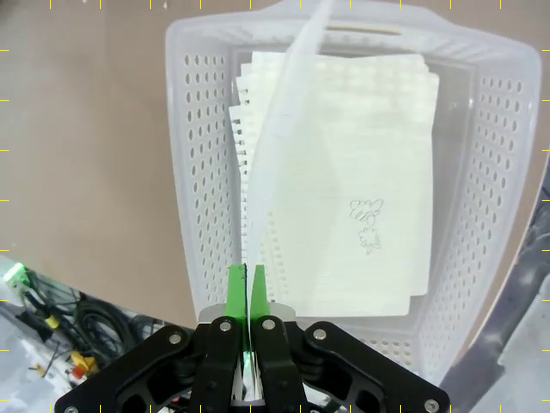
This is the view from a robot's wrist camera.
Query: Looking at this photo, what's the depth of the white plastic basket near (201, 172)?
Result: 0.209m.
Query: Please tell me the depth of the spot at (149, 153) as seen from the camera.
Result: 0.274m.
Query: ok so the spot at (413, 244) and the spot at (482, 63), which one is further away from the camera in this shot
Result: The spot at (413, 244).
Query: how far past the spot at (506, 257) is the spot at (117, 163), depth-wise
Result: 0.054m.
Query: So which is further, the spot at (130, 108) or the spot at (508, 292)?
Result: The spot at (508, 292).
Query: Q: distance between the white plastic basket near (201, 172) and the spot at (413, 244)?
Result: 0.181m.
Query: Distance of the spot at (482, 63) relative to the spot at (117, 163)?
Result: 0.326m.
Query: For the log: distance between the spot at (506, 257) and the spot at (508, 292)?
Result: 1.318m.
